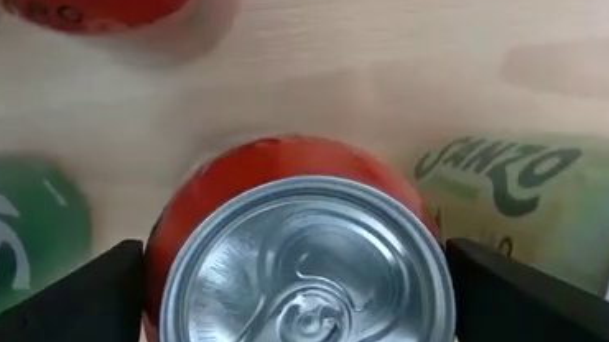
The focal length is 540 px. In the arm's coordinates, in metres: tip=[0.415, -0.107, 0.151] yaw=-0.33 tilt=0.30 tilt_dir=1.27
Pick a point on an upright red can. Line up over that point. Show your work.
Upright red can: pixel (295, 305)
Where the gripper would land: (302, 259)
Gap right in the picture ≈ -0.003 m
Gap up in the picture ≈ -0.004 m
Picture right, in the arm's axes = (cos(yaw), sin(yaw)) = (cos(-0.33), sin(-0.33)) = (0.946, -0.324)
Picture up, in the arm's axes = (-sin(yaw), cos(yaw)) = (0.324, 0.946)
Move = gap right × picture right + gap up × picture up = -0.003 × (0.946, -0.324) + (-0.004) × (0.324, 0.946) = (-0.004, -0.003) m
New position = tip + move = (0.415, -0.107) + (-0.004, -0.003) = (0.411, -0.110) m
Distance to move = √((-0.004)² + (-0.003)²) = 0.005 m
Lined up already (within 0.02 m)? 0.005 < 0.02, so yes
